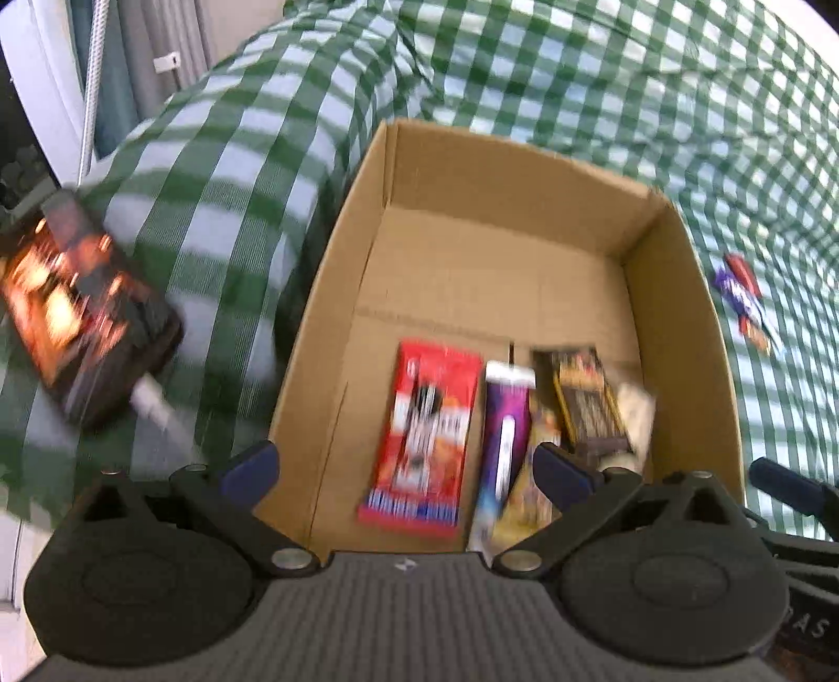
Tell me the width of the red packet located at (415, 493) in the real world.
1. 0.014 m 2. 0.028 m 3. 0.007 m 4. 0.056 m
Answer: 4
